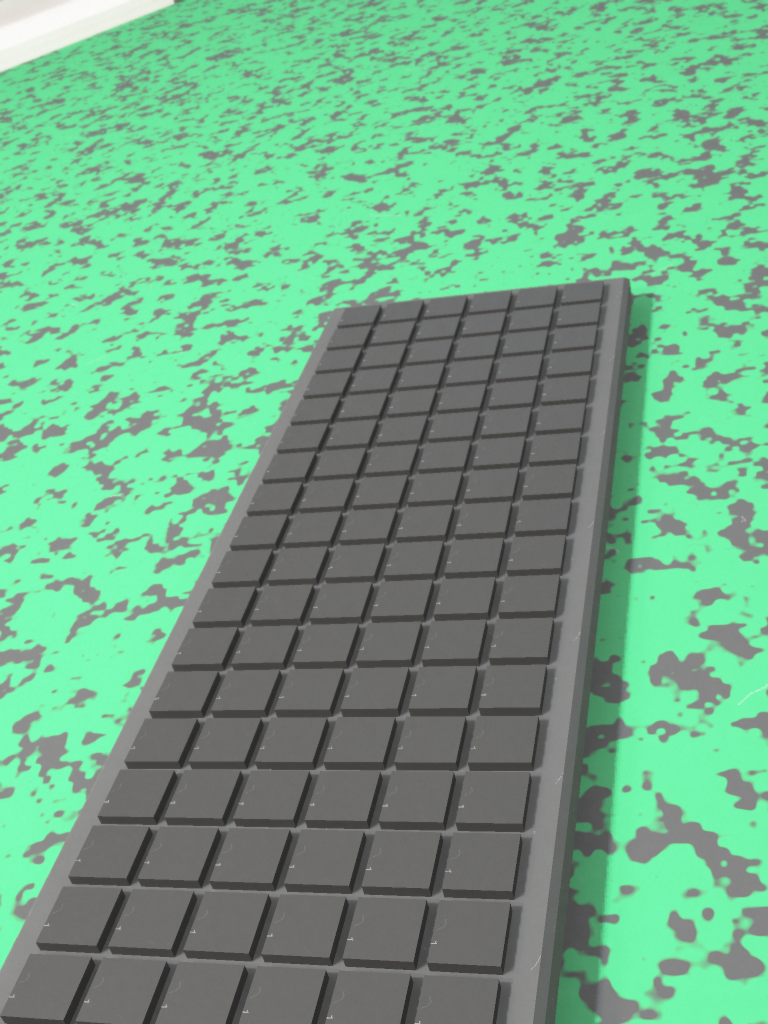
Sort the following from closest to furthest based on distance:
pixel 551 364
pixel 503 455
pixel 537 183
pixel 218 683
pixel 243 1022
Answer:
pixel 243 1022
pixel 218 683
pixel 503 455
pixel 551 364
pixel 537 183

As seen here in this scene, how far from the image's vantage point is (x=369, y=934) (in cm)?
27.7

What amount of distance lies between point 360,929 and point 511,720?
6.9 cm

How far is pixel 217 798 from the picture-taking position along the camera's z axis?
321 millimetres

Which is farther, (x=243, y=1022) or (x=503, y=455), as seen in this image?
(x=503, y=455)

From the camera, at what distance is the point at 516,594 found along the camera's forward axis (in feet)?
1.185

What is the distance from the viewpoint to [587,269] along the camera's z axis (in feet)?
1.849

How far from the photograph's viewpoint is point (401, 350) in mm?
501

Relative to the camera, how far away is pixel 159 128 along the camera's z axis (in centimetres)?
90.3

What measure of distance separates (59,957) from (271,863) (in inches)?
2.07

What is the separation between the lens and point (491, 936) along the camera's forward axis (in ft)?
0.884

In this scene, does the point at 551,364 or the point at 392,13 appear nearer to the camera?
the point at 551,364

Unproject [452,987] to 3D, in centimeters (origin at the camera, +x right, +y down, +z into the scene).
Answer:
(1.4, 9.9, 26.1)

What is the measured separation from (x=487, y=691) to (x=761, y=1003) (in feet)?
0.335

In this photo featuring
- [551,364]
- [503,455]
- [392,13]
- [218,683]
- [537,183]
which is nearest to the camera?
[218,683]

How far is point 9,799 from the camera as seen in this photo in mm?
362

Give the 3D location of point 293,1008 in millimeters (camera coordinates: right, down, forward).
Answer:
(-19, 105, 266)

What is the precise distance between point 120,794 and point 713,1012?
156 millimetres

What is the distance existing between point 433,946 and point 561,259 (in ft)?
1.242

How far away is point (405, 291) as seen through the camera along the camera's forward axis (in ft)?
1.924

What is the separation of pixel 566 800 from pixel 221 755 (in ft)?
0.304

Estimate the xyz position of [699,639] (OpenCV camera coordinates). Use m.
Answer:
(0.089, 0.036, 0.355)
